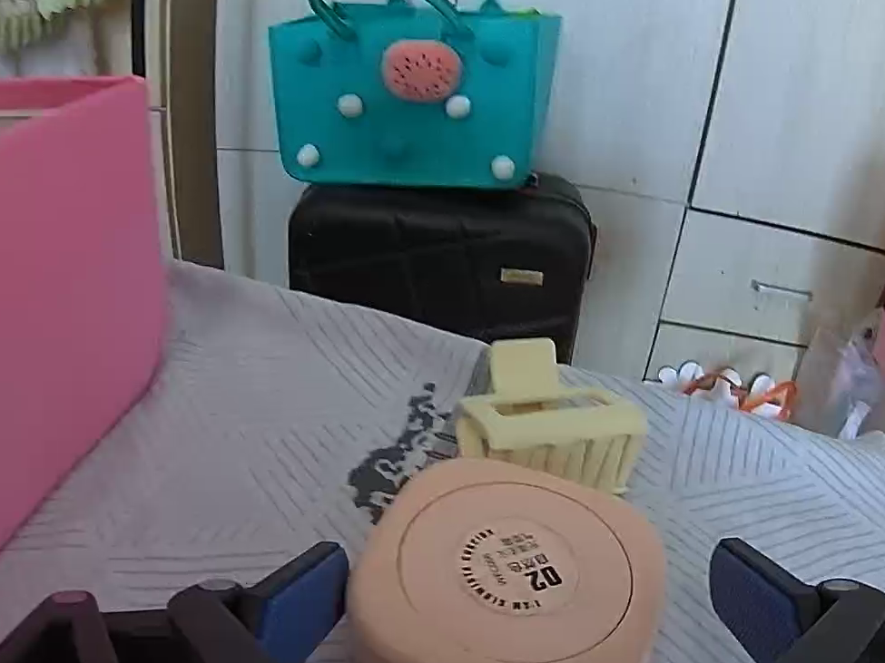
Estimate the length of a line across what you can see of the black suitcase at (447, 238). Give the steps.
Physical span ≈ 34.9 cm
Opposite edges: (299, 199), (586, 276)
Span in pixels = √((586 - 299)² + (276 - 199)²) = 297 px
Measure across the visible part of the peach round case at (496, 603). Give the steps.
Physical span ≈ 7.0 cm
Opposite edges: (356, 568), (652, 642)
Span in pixels = √((652 - 356)² + (642 - 568)²) = 305 px
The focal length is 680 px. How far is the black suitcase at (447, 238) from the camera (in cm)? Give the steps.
Distance from the camera = focal length · physical span / span in pixels = 680 · 34.9 / 297 = 79.9 cm
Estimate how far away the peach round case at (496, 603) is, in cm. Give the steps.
Distance from the camera = focal length · physical span / span in pixels = 680 · 7.0 / 305 = 15.6 cm
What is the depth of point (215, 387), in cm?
23.2
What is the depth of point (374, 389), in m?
0.247
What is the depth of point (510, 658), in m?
0.139
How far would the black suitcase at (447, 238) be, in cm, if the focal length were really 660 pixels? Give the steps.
Distance from the camera = focal length · physical span / span in pixels = 660 · 34.9 / 297 = 77.6 cm
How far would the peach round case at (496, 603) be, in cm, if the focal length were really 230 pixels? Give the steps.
Distance from the camera = focal length · physical span / span in pixels = 230 · 7.0 / 305 = 5.3 cm
